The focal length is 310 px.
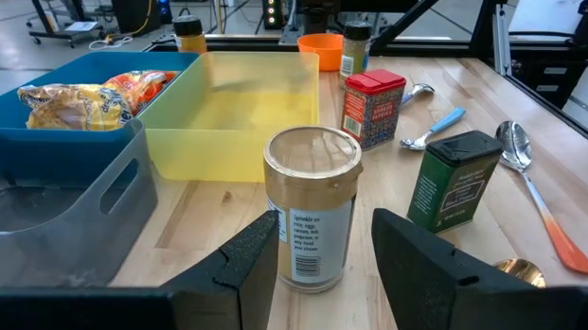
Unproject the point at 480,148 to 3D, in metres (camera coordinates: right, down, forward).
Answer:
(0.144, -0.012, 0.234)

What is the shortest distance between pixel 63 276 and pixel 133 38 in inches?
173.60

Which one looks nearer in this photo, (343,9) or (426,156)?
(426,156)

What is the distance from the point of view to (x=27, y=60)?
3302mm

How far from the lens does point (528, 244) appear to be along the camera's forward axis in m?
0.263

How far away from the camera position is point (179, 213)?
29.7cm

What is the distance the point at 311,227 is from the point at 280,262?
0.052 metres

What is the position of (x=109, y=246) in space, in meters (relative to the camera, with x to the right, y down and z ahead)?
(-0.139, 0.062, 0.231)

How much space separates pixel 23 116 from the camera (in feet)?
1.258

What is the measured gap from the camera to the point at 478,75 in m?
0.597

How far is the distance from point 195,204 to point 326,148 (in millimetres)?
175

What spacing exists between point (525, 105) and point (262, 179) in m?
0.451

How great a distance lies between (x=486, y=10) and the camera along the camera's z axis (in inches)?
25.03

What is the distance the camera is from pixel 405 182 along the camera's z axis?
1.092 feet

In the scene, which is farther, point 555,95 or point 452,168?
point 555,95

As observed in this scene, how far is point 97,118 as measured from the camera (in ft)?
1.159

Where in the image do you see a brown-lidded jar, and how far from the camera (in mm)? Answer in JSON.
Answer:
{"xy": [312, 217], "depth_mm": 178}

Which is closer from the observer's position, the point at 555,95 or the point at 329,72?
the point at 329,72
